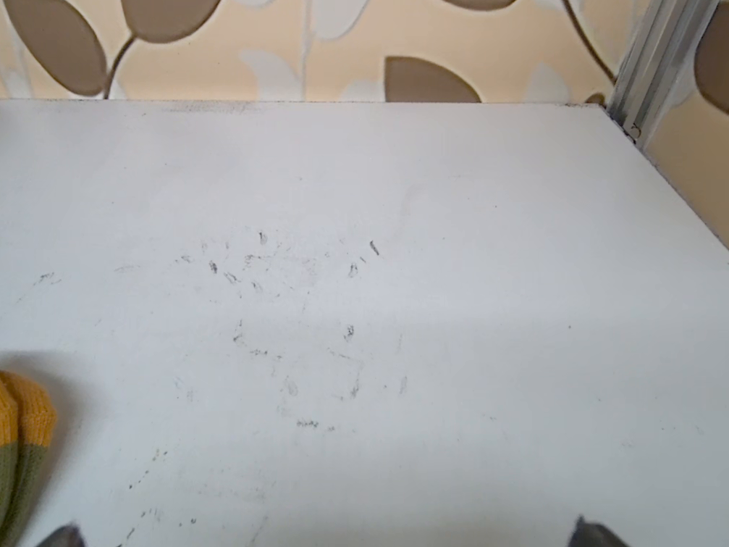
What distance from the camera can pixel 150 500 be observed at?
18.6cm

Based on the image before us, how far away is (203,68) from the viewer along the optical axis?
1.480 feet

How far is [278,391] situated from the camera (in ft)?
0.737

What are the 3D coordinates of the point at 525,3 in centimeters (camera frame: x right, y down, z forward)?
(13.9, -22.2, 44.1)

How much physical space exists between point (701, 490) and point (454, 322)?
120mm

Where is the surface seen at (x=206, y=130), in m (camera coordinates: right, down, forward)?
(-0.132, -0.112, 0.397)

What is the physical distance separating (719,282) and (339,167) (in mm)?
249

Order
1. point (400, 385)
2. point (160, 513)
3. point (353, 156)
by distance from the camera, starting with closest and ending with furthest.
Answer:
1. point (160, 513)
2. point (400, 385)
3. point (353, 156)

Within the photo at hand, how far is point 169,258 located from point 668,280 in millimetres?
295

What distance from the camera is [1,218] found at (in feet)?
0.986

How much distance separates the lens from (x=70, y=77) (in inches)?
17.48

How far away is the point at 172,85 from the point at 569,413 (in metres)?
0.427

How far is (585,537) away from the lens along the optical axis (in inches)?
3.82

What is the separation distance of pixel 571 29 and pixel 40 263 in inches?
18.34

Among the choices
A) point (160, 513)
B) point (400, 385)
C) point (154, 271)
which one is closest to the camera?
point (160, 513)

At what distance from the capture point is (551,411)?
0.755ft

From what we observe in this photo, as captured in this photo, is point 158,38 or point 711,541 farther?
point 158,38

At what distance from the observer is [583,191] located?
14.32 inches

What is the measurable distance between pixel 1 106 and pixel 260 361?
367mm

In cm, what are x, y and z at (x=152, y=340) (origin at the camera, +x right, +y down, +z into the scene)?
(-10.9, 3.2, 24.0)

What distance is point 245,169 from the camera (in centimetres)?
36.0

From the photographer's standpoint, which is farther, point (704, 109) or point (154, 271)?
point (704, 109)

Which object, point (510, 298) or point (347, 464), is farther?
point (510, 298)
